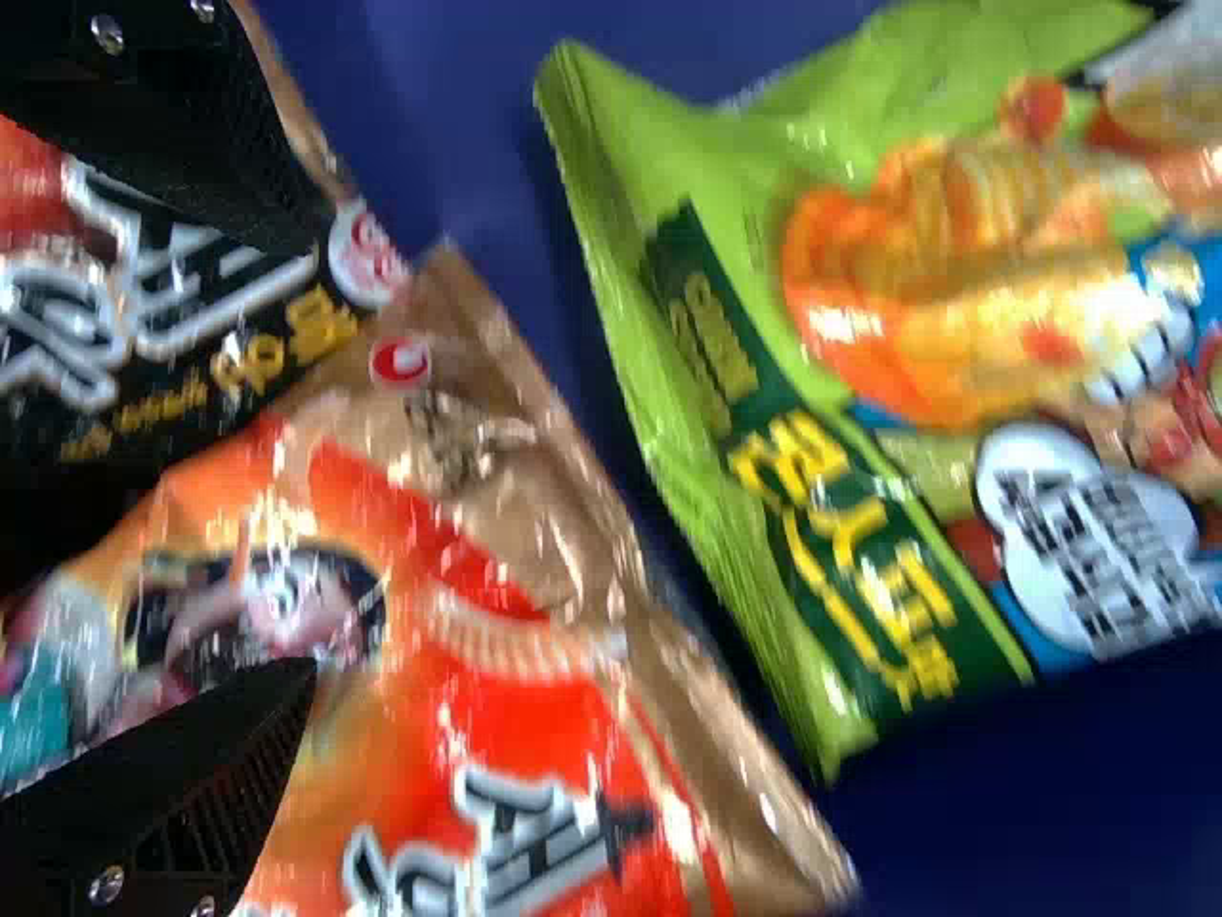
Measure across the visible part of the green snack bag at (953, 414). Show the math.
True size ≈ 14.3 cm
Edges: (843, 41), (1032, 681)
Size in the image = √((1032 - 843)² + (681 - 41)²) = 667 px
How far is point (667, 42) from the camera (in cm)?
19.2
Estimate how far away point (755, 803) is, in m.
0.15
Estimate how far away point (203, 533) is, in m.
0.16
